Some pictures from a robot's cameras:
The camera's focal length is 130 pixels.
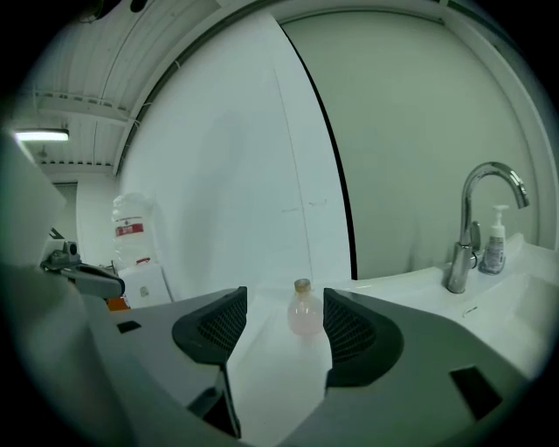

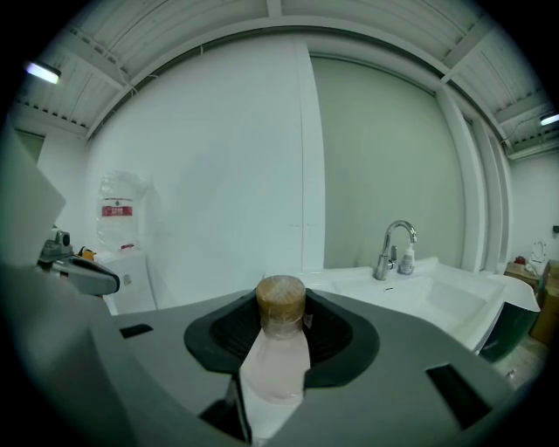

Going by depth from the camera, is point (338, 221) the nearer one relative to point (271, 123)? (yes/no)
No
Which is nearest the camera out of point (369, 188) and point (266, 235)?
Point (266, 235) is nearer the lens.
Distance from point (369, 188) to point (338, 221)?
28.1 centimeters
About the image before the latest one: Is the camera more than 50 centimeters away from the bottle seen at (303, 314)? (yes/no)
No
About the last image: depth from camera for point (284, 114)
Close to 52.4 centimeters.
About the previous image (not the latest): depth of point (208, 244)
Maybe 45.7 centimeters.
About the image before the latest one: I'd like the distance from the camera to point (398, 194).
Looks like 27.7 centimeters.
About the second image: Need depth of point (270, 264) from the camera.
Point (270, 264) sits about 56.2 centimeters away.
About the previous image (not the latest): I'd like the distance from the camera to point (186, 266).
The depth is 54.9 centimeters.
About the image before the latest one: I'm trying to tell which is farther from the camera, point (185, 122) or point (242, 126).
Point (185, 122), I'd say.
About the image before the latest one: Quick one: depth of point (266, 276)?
36.9 centimeters from the camera.
